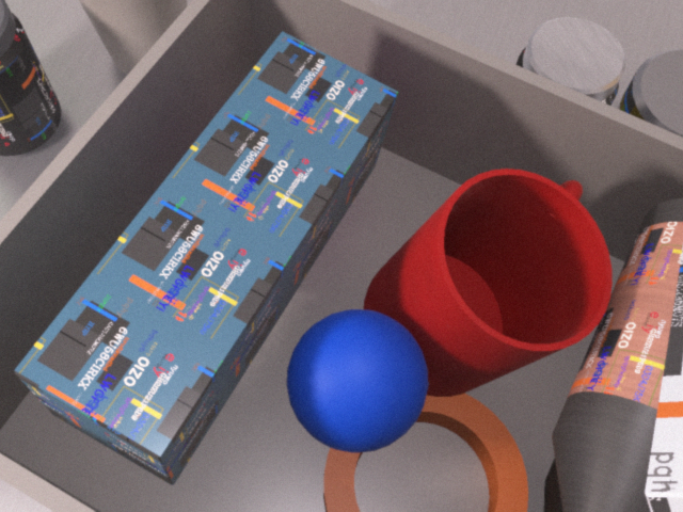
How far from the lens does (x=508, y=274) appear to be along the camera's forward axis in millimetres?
426

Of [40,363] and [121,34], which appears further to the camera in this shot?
[121,34]

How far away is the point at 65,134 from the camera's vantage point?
0.523 metres

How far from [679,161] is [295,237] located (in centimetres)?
20.7

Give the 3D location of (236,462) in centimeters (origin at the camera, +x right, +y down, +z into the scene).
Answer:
(-5.8, 11.5, 42.7)

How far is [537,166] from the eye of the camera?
0.456 m

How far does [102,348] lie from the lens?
1.013ft

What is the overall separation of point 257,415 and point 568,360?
18.8 centimetres

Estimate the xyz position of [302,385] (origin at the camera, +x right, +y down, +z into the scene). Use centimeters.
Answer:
(-1.7, 5.7, 33.9)

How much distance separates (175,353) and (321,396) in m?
0.066

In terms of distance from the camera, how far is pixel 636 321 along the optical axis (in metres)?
0.342

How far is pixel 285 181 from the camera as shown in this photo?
0.352 metres

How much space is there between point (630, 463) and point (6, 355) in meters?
0.308

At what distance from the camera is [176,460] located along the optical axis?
331 mm

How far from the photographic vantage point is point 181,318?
318 millimetres

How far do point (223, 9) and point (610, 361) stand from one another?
28.5cm

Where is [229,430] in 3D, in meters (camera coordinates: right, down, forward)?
(-0.063, 0.099, 0.434)

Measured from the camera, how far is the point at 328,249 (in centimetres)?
48.7

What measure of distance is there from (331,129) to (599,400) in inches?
6.83
